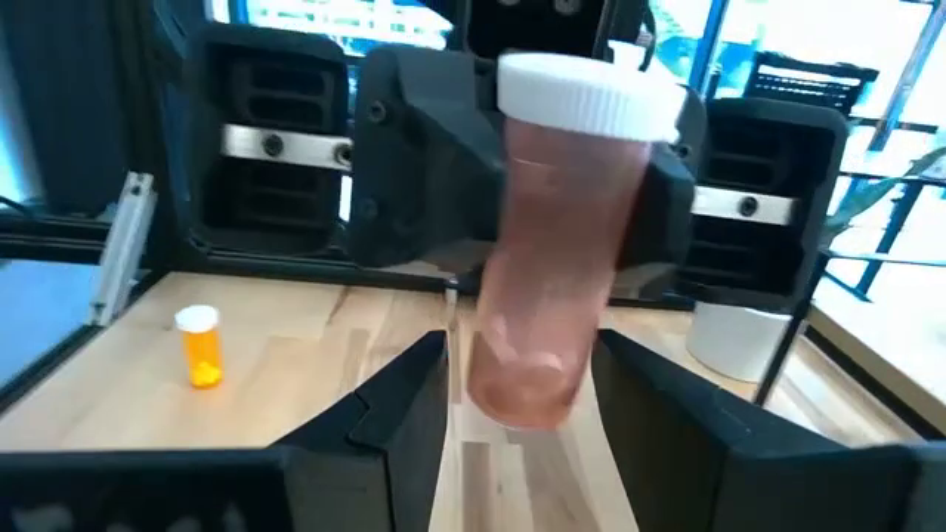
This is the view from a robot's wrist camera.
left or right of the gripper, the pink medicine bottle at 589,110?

right

